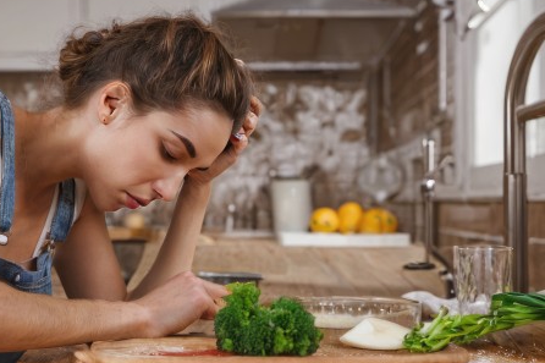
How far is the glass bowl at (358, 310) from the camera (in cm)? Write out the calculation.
Edges: (308, 311), (421, 311)
Real size ≈ 15.5 cm
Apparent size = 421 - 308 = 113 px
Focal length ≈ 840 px
Distance = focal length · real size / apparent size = 840 · 15.5 / 113 = 115.2 cm
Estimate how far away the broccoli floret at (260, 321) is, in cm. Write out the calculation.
Edges: (214, 332), (322, 333)
Real size ≈ 11.1 cm
Apparent size = √((322 - 214)² + (333 - 332)²) = 108 px
Distance = focal length · real size / apparent size = 840 · 11.1 / 108 = 86.3 cm
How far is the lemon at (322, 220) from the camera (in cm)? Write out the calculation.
Edges: (310, 220), (339, 220)
Real size ≈ 11.4 cm
Apparent size = 339 - 310 = 29 px
Distance = focal length · real size / apparent size = 840 · 11.4 / 29 = 330.2 cm
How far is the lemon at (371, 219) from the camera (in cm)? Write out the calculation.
Edges: (371, 208), (371, 234)
Real size ≈ 10.3 cm
Apparent size = 234 - 208 = 26 px
Distance = focal length · real size / apparent size = 840 · 10.3 / 26 = 332.8 cm
